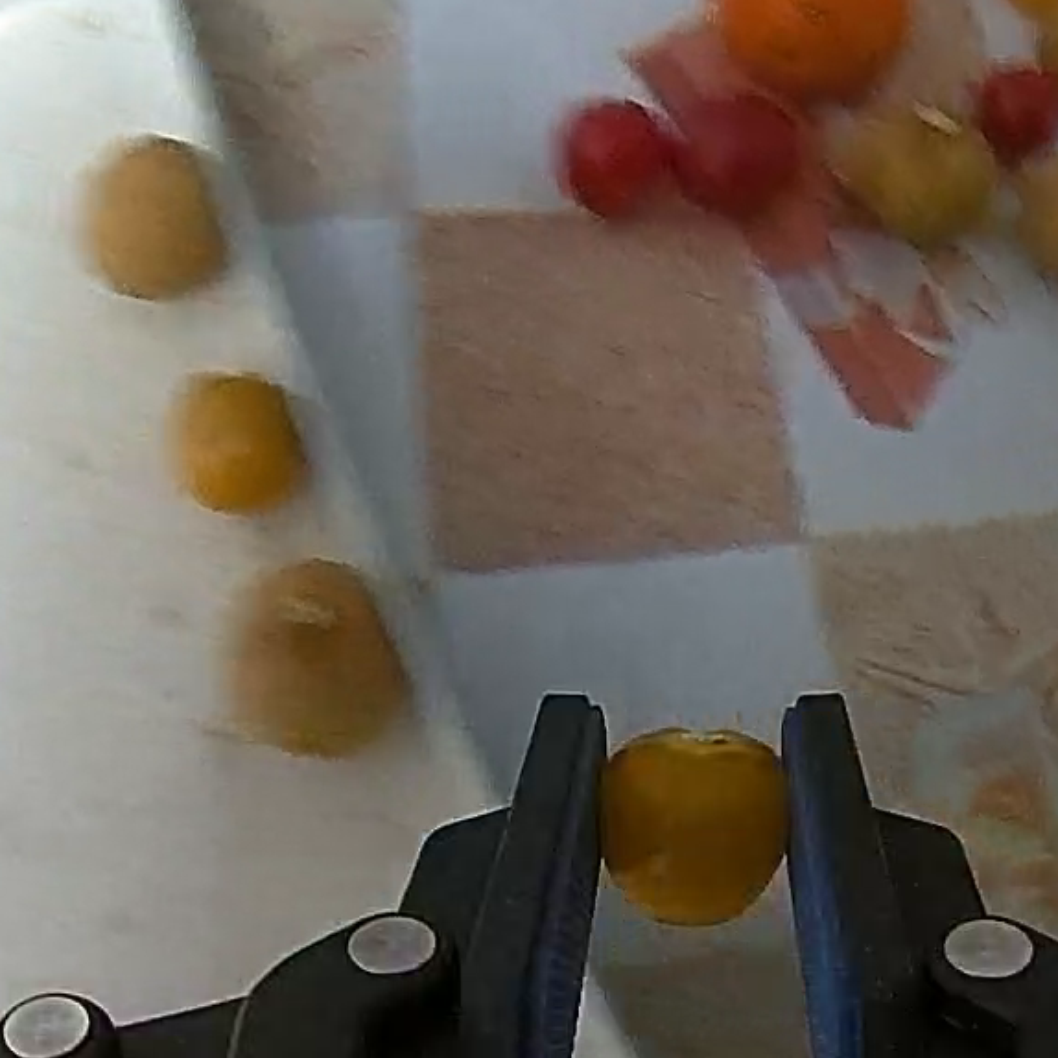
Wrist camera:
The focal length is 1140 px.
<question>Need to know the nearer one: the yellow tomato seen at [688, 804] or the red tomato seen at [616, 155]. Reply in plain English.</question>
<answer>The closer one is the yellow tomato.</answer>
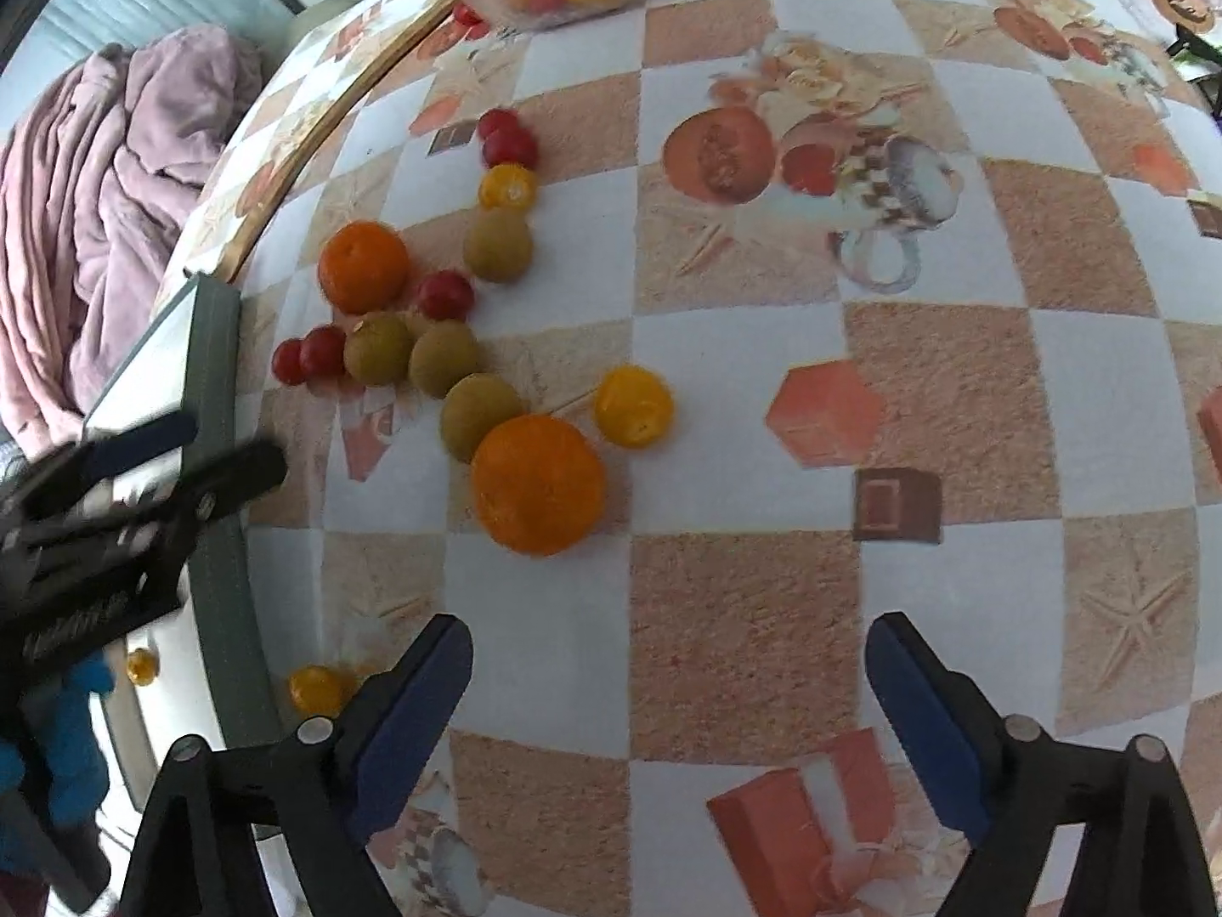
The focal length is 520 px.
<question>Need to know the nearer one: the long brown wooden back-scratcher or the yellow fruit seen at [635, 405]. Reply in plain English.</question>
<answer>The closer one is the yellow fruit.</answer>
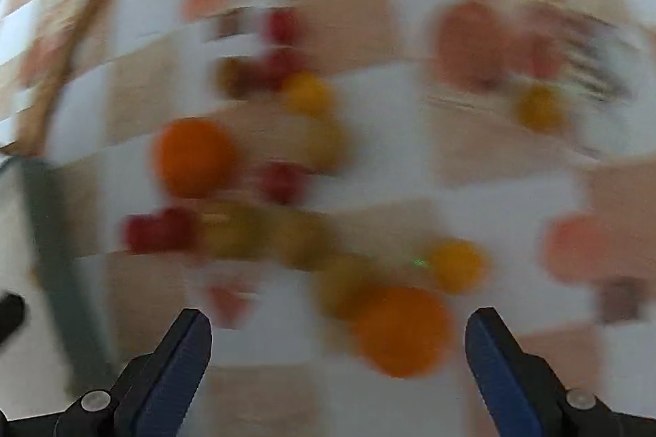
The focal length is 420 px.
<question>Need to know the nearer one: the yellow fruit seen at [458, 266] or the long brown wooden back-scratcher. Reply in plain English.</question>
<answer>The closer one is the yellow fruit.</answer>
